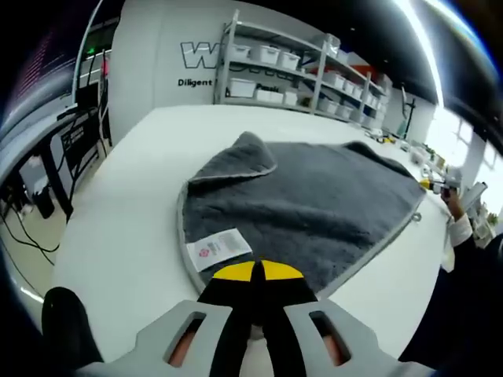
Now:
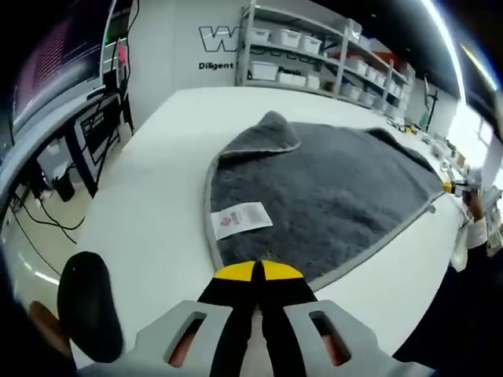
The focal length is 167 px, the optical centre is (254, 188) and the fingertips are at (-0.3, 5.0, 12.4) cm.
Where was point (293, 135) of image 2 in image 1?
[268, 157]
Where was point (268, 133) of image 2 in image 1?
[242, 157]
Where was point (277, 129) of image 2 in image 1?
[252, 151]
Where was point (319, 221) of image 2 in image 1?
[303, 243]
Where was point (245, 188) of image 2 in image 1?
[220, 216]
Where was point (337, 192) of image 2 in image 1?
[319, 211]
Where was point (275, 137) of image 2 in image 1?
[250, 160]
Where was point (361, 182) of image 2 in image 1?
[342, 199]
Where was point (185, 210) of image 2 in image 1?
[159, 241]
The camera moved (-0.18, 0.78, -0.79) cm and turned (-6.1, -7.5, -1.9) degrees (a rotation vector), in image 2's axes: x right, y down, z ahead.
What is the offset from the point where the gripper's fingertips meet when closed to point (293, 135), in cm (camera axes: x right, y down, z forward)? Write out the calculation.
Same point in image 1: (268, 157)
Lens distortion: small
Without the rotation = (268, 157) rotated by (6.1, 7.5, 1.9) degrees = (292, 138)
Shift in y = 138 − 135 = 3 px, too small to triangulate
Depth by eye ≈ 28.8 cm
Right of the camera ≈ 7.0 cm
Down from the camera ≈ -9.6 cm
Offset = (right, down, depth) − fingertips = (7.0, -9.6, 28.8) − (-0.3, 5.0, 12.4) = (7.3, -14.6, 16.4) cm
Is that point where the fingertips would close? no
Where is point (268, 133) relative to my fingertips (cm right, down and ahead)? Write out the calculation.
Same point in image 1: (242, 157)
Lens distortion: small
Without the rotation = (242, 157) rotated by (6.1, 7.5, 1.9) degrees = (265, 138)
Shift in y = 138 − 133 = 5 px, too small to triangulate
Depth by eye ≈ 26.5 cm
Right of the camera ≈ 2.3 cm
Down from the camera ≈ -9.0 cm
Offset = (right, down, depth) − fingertips = (2.3, -9.0, 26.5) − (-0.3, 5.0, 12.4) = (2.6, -14.0, 14.1) cm
Is that point where the fingertips would close? no
